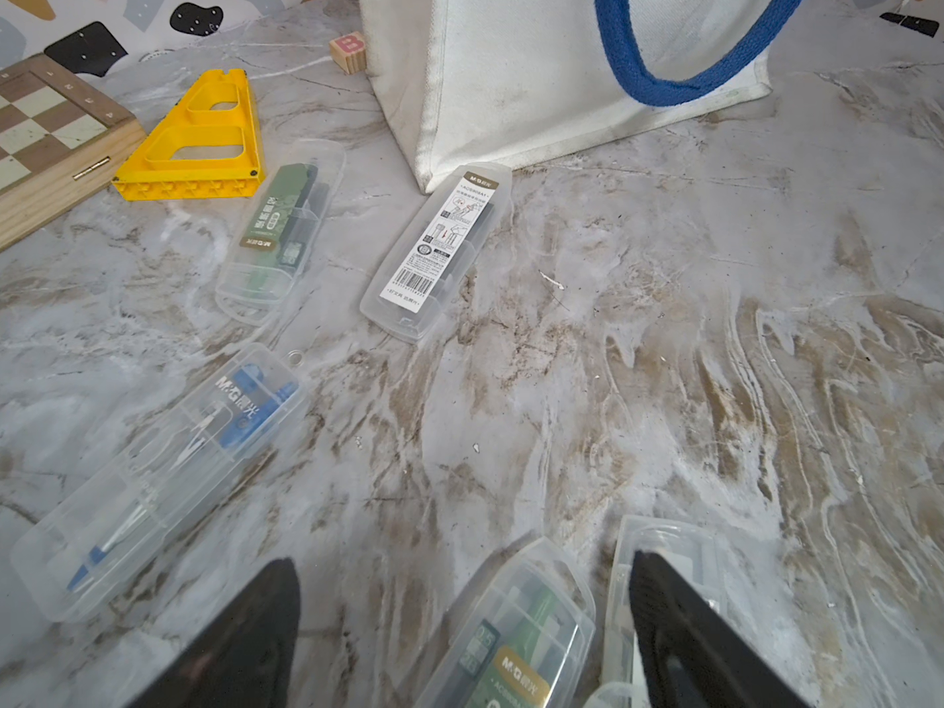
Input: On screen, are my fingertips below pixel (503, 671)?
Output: no
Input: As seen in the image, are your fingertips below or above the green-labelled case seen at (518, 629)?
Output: above
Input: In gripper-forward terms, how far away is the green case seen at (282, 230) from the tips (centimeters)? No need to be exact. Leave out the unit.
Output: 20
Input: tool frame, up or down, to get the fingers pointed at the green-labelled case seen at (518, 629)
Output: down
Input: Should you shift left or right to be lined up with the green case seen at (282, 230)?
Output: left
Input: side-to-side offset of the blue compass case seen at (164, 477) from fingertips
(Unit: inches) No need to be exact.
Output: left 5
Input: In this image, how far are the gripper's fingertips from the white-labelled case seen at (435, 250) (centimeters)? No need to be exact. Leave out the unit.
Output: 19
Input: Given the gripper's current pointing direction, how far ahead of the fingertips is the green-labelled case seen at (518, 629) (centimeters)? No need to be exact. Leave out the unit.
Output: 4
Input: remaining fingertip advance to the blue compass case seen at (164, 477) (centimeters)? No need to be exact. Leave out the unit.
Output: 9
